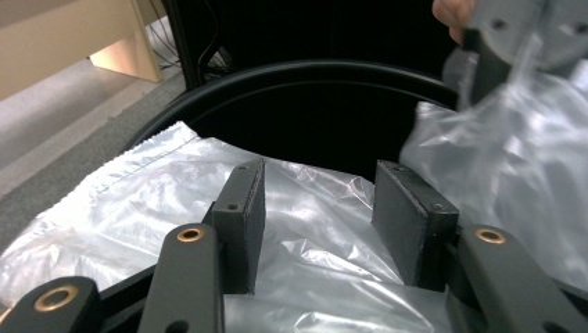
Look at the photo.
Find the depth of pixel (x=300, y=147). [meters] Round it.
0.25
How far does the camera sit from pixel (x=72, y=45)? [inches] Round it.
56
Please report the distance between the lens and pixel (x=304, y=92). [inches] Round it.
9
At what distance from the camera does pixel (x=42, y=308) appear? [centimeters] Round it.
5
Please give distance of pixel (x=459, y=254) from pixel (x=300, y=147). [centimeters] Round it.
19
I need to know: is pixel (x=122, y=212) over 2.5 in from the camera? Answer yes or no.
Yes
